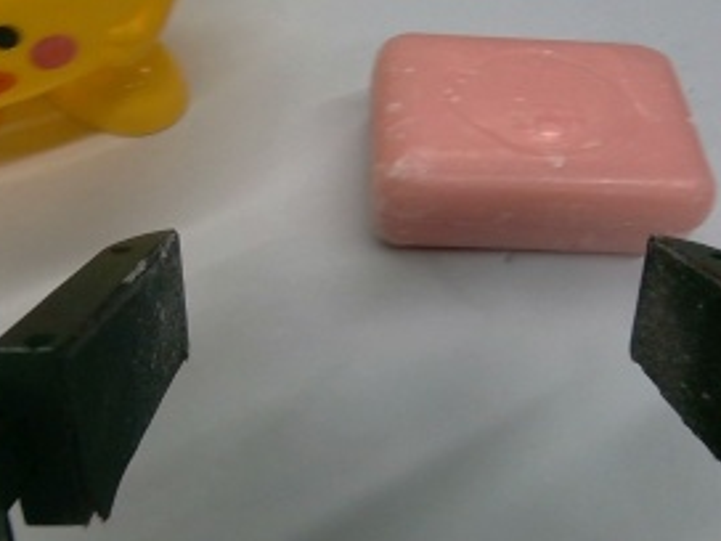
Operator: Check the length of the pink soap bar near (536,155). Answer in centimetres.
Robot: 7.5 cm
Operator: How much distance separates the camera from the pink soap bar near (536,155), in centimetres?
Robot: 12.7 cm
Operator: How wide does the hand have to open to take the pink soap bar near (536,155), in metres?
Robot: 0.053 m
